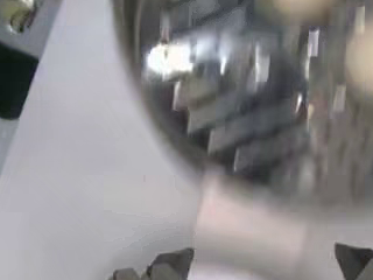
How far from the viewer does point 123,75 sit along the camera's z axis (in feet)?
1.624

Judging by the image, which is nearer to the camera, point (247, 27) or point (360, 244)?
point (247, 27)

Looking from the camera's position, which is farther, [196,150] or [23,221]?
[23,221]

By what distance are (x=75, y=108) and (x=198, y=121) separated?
0.708ft

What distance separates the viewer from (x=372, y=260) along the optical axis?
6.99 inches

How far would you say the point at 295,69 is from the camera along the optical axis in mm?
330

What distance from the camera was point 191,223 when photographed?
0.459 metres

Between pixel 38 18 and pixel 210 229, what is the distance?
39.74 inches

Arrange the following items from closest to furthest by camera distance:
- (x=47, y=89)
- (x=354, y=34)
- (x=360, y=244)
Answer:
(x=354, y=34), (x=360, y=244), (x=47, y=89)

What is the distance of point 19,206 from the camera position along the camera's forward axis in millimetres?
478

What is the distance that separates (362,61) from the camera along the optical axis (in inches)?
12.17

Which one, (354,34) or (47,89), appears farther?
(47,89)

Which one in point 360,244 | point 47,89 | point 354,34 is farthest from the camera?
point 47,89

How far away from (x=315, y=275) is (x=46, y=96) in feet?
1.275

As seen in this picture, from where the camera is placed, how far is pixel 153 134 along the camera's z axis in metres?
0.481

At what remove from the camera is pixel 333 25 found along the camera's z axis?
0.325 meters

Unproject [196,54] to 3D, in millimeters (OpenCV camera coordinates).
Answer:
(10, -73, 341)

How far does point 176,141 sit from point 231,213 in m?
0.086

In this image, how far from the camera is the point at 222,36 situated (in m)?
0.342

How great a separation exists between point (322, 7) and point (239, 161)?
0.151m

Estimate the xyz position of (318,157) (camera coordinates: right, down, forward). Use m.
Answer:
(0.111, 0.015, 0.312)

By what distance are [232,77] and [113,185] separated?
216mm

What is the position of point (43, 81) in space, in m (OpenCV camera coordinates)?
(-0.166, -0.068, 0.500)
